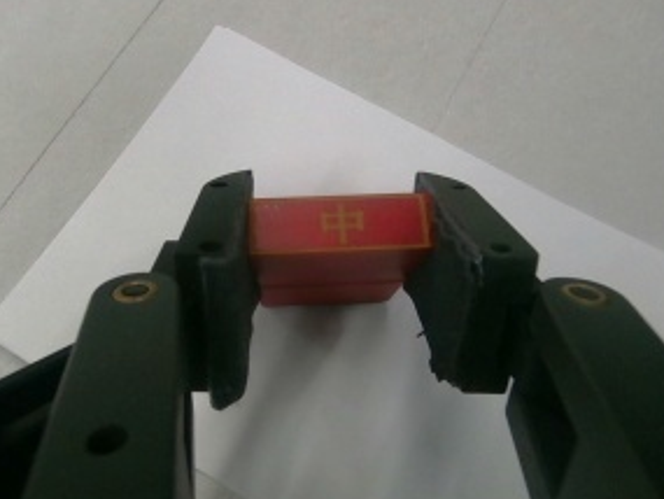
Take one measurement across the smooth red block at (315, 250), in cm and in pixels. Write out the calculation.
True size ≈ 2.9 cm
Endpoints: (250, 253), (429, 246)
Size in the image = √((429 - 250)² + (253 - 246)²) = 179 px
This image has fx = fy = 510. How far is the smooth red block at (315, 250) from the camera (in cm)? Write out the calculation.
Distance from the camera = focal length × true size / size in the image = 510 × 2.9 / 179 = 8.3 cm
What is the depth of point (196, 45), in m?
0.149
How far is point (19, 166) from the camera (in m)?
0.139
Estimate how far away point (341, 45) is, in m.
0.148
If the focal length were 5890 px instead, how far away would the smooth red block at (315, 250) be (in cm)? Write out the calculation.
Distance from the camera = focal length × true size / size in the image = 5890 × 2.9 / 179 = 95.4 cm
